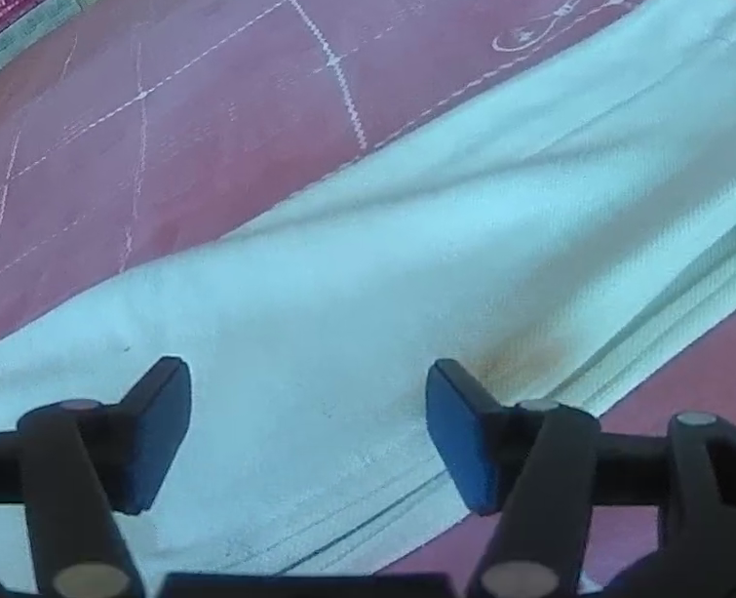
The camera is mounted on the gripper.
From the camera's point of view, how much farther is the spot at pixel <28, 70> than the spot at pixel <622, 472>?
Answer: 94.6 cm
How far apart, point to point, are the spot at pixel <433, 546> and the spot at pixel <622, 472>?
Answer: 9.4 cm
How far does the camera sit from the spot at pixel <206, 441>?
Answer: 23.8 cm
